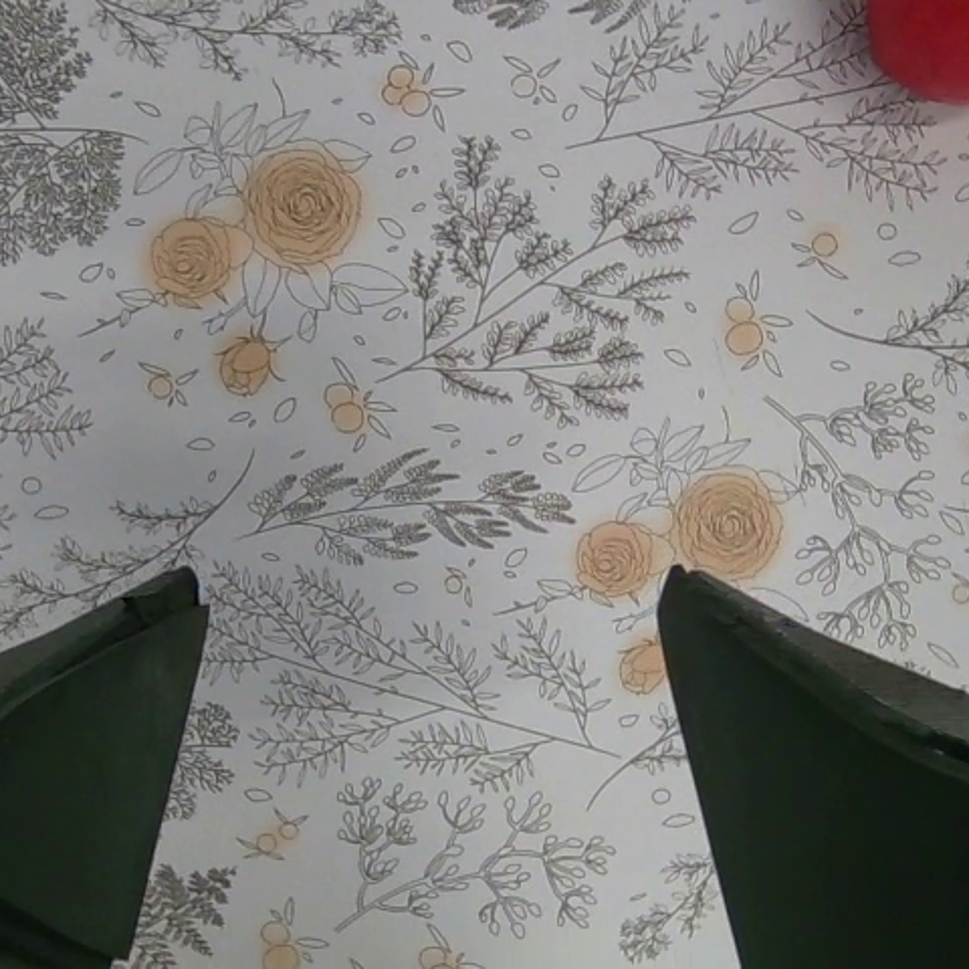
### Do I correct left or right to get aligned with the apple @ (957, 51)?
right

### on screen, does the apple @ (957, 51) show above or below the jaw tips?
above

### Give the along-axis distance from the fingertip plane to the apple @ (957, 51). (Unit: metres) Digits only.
0.160

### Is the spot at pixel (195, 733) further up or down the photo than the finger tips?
down

